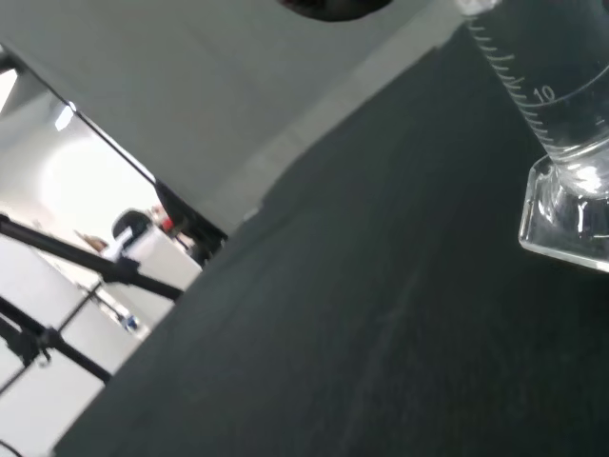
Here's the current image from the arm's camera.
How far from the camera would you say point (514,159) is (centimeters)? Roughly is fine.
I'd estimate 27 cm.
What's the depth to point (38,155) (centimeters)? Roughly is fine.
Roughly 559 cm from the viewpoint.
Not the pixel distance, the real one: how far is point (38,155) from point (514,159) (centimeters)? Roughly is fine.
Straight line: 598 cm.
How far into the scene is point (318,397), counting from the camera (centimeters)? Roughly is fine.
Somewhere near 24 cm.
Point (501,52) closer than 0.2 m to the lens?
Yes
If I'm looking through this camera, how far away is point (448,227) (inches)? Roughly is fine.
Maybe 11 in.
